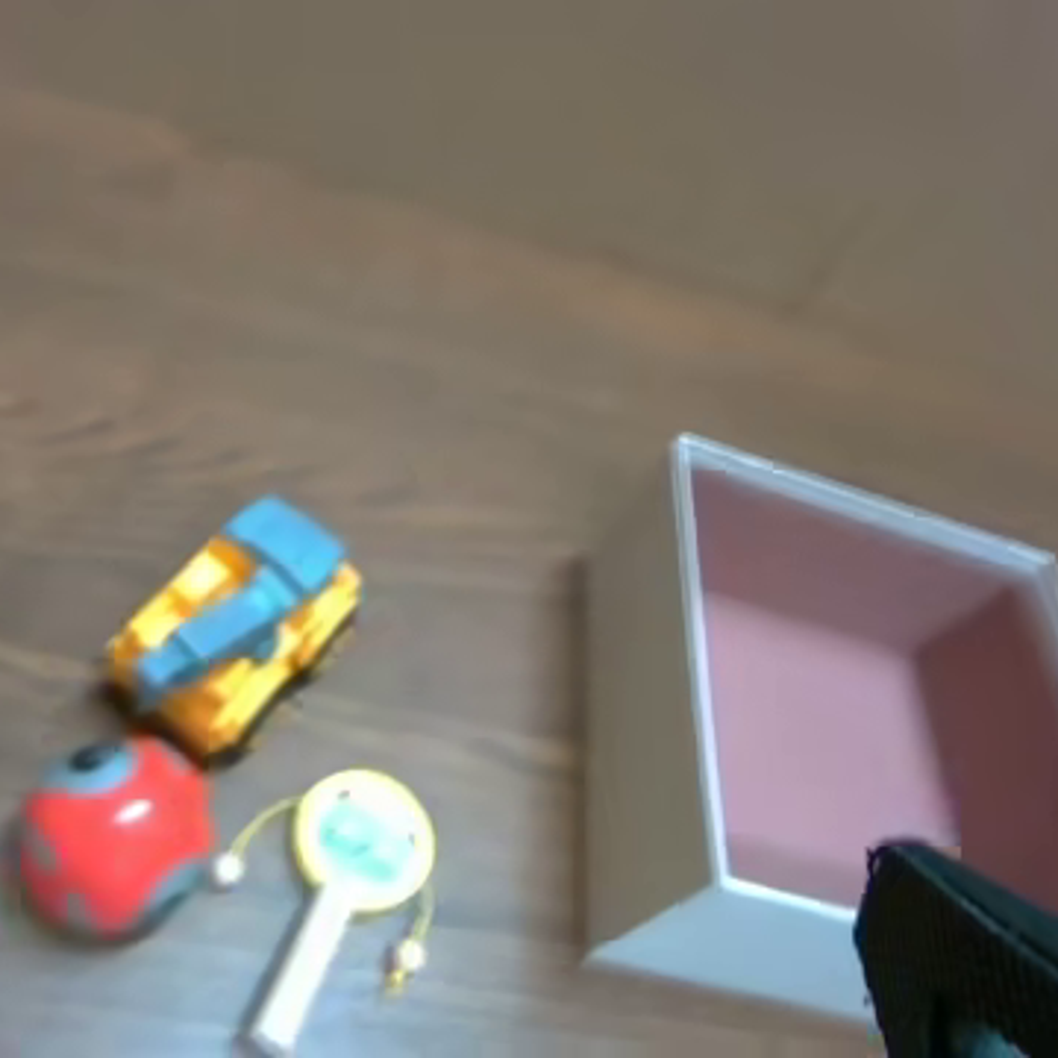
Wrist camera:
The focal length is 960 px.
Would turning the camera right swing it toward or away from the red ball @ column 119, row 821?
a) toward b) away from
b) away from
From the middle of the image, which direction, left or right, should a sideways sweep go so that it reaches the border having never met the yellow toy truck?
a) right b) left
a) right
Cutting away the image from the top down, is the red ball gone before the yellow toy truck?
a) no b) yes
a) no
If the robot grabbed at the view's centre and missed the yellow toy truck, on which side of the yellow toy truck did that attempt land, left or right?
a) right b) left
a) right
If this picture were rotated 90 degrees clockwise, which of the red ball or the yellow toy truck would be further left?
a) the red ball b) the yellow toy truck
a) the red ball
